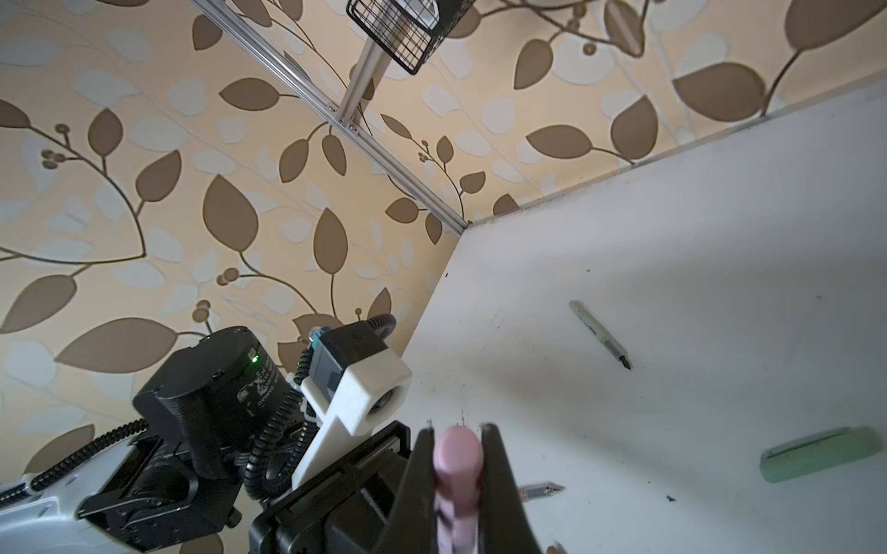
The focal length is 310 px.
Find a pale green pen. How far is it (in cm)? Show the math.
Pixel: (600, 333)
Endpoints: (570, 301), (632, 366)
Size in pixels = √((632 - 570)² + (366 - 301)²) = 90 px
Physical size ≈ 11.4 cm
Distance from the camera = focal length × physical size / size in pixels = 310 × 11.4 / 90 = 39.3 cm
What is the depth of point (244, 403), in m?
0.217
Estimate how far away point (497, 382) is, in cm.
46.9
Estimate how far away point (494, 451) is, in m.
0.084
